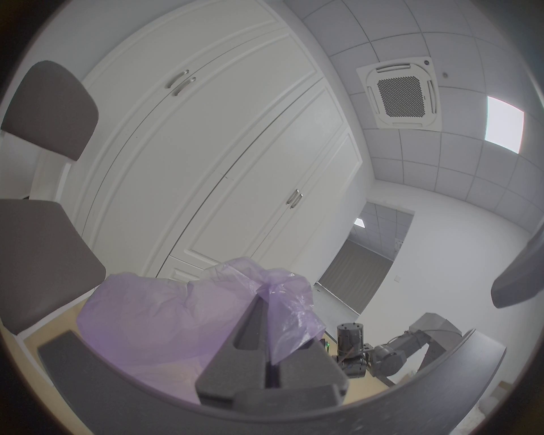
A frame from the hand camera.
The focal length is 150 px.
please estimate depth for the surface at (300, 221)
~95.4 cm.
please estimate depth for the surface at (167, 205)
~52.0 cm.
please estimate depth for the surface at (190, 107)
~44.0 cm.
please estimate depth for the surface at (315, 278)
~247.6 cm.
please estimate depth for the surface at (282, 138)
~69.0 cm.
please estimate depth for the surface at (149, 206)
~48.0 cm.
